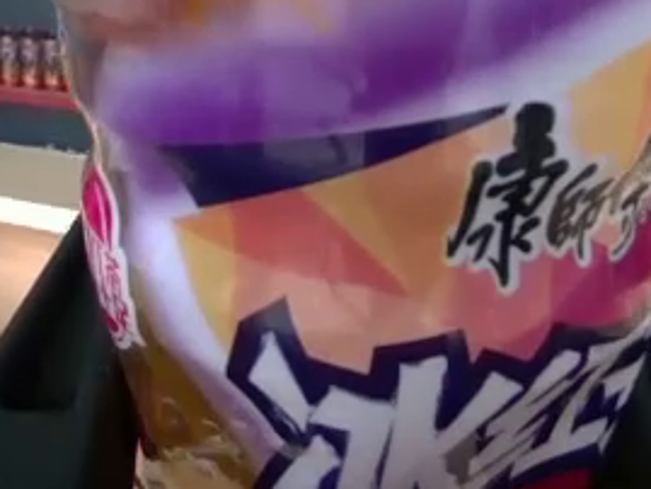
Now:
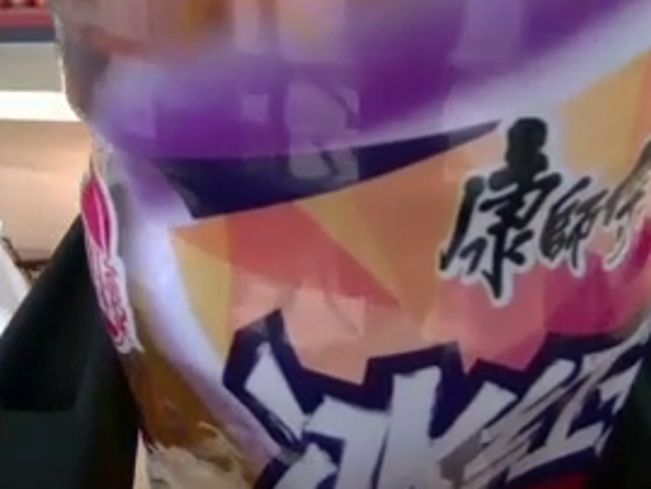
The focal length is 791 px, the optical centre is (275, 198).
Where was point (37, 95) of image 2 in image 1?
out of view
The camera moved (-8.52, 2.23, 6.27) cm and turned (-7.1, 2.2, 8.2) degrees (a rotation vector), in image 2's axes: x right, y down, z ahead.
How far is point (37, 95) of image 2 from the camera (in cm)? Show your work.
Match in image 1: out of view, so can't triangulate
Estimated depth ≈ 48.9 cm
